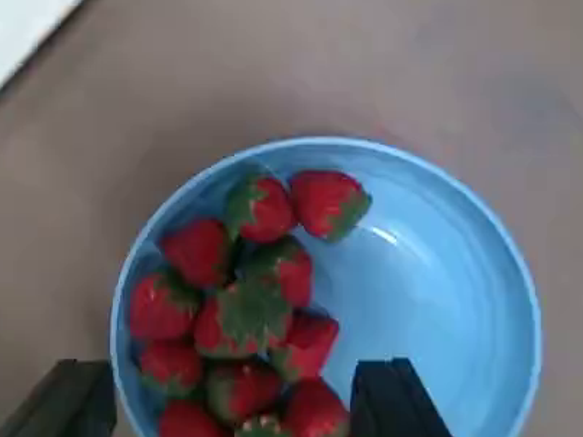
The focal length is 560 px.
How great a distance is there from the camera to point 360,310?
278mm

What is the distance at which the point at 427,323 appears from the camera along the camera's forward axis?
27.9 cm

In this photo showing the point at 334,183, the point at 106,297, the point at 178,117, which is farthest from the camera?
the point at 106,297

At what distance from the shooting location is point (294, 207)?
250 millimetres

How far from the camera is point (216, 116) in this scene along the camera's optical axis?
264 millimetres

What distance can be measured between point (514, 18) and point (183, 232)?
0.586ft

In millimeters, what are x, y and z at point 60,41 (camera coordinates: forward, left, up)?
(258, 110, 84)

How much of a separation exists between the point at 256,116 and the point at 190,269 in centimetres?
7.8

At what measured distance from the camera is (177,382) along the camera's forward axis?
26.0 centimetres

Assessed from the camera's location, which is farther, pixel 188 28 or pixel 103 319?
pixel 103 319

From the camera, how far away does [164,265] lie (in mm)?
263

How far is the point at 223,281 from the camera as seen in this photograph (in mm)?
253

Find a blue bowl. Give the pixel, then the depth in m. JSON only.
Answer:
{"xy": [444, 294], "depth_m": 0.276}

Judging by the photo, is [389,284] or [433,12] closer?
[433,12]

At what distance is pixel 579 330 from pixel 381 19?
0.181 meters

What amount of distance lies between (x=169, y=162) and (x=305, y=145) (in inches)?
2.81

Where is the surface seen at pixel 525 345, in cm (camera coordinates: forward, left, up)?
(26.0, -10.7, -5.7)

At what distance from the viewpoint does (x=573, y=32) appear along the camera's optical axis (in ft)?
0.828
